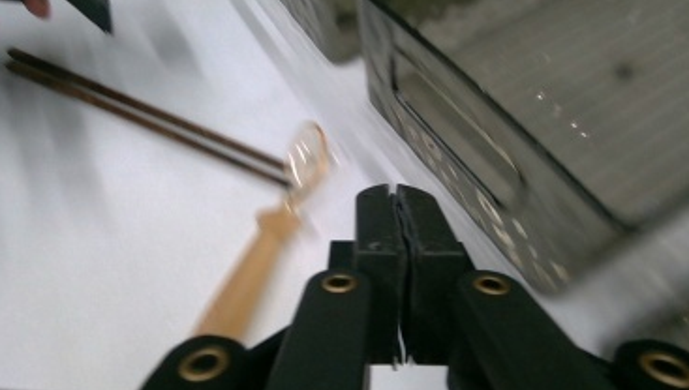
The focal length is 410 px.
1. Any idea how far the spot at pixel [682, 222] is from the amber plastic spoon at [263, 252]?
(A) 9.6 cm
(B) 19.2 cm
B
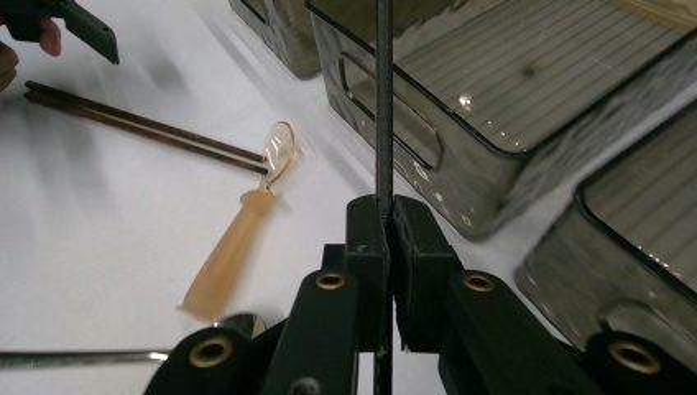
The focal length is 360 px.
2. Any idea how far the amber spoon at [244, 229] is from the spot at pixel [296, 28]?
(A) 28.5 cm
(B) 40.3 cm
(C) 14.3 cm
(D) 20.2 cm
C
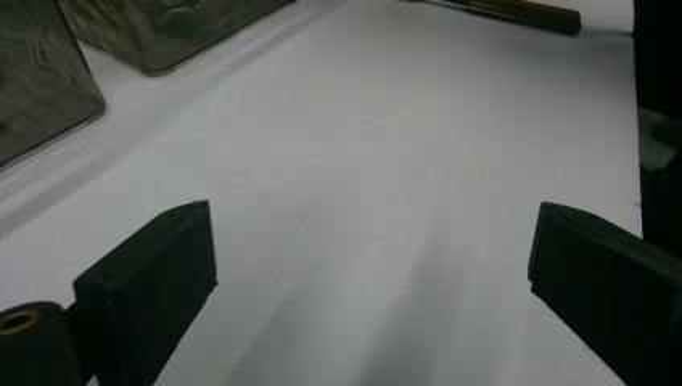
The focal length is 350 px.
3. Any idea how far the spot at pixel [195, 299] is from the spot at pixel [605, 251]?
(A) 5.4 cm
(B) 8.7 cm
B
